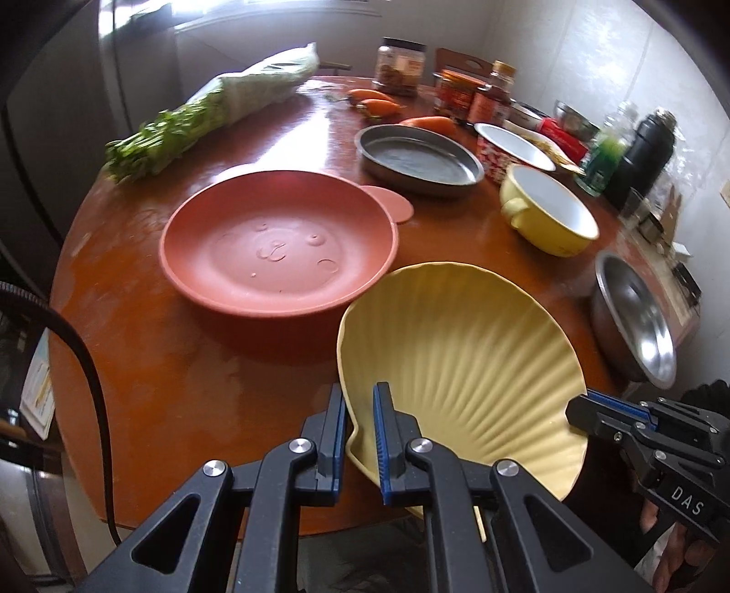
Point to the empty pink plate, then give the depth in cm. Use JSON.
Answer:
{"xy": [278, 242], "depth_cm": 18.0}

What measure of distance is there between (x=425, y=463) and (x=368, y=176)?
0.251 metres

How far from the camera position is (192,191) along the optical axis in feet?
0.695

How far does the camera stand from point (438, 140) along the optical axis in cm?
28.9

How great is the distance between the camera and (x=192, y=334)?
0.477ft

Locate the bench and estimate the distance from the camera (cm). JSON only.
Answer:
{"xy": [183, 364], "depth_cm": 13.5}

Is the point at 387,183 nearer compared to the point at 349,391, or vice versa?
the point at 349,391

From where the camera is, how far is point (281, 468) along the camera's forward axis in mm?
69

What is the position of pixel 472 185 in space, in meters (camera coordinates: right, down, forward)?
(0.106, -0.128, 0.233)

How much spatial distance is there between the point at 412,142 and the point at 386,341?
0.285 m

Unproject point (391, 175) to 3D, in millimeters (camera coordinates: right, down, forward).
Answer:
(26, -127, 226)

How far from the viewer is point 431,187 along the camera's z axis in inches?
8.80

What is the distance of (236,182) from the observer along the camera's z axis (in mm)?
179

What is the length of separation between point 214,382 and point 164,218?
165 millimetres

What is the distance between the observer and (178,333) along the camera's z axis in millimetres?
144

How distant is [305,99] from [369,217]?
0.390 meters

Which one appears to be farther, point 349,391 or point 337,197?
point 337,197

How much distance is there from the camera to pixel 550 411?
13.2 centimetres

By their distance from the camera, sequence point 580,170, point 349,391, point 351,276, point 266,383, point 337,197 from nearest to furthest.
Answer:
1. point 349,391
2. point 266,383
3. point 351,276
4. point 337,197
5. point 580,170
